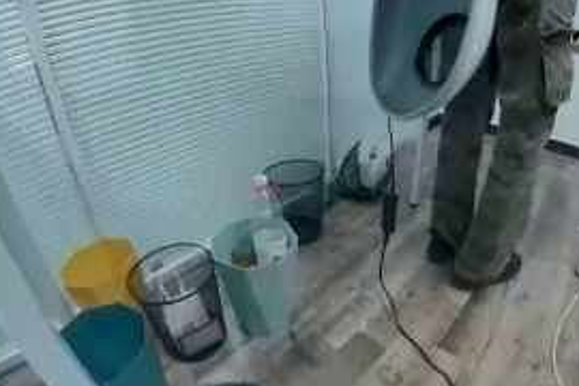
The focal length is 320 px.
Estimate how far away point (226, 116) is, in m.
1.08
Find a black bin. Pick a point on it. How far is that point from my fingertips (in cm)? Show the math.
Where the fingertips would meet: pixel (225, 379), depth ≈ 10.7 cm
Black bin: pixel (299, 181), depth ≈ 126.6 cm
Forward = object depth − fingertip depth = 126.6 − 10.7 = 115.9 cm
Right of the fingertips ≈ 22.0 cm
Down from the fingertips ≈ -23.5 cm
Distance = √(forward² + right² + down²) = √(115.9² + 22.0² + (-23.5)²) = 120.3 cm
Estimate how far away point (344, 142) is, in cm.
152.3
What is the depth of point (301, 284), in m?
1.03
